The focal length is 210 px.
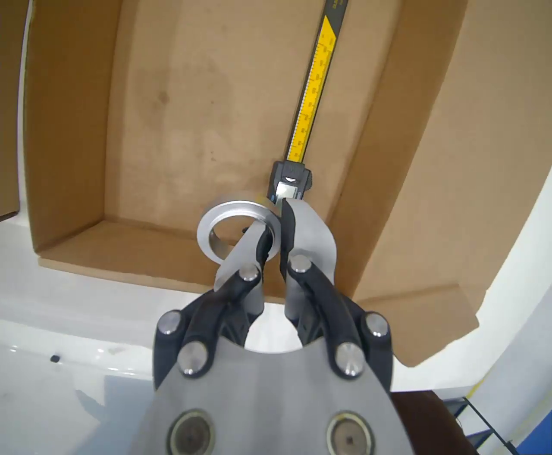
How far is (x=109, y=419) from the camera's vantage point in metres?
0.262

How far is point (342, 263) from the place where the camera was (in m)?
0.169

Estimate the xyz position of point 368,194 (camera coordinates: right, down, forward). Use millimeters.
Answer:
(71, -19, 155)

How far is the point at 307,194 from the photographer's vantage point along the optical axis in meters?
0.189

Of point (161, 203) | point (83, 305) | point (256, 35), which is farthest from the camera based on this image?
point (83, 305)

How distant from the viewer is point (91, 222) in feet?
0.513

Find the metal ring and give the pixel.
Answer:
(235,207)

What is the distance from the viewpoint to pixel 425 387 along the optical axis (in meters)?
0.330

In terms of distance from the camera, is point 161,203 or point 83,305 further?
point 83,305

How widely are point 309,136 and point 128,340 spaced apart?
0.282 metres

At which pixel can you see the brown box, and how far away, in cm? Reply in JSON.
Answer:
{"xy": [64, 129], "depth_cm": 11.6}

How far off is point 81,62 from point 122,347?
0.880 feet

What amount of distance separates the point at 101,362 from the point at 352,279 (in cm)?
29.8

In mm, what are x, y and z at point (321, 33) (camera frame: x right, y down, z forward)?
(34, -136, 143)

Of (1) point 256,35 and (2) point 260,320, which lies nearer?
(1) point 256,35

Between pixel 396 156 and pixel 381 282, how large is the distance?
0.299 ft

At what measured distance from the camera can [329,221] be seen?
19.9cm

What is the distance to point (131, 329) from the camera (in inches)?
8.42

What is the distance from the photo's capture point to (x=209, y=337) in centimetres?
6.2
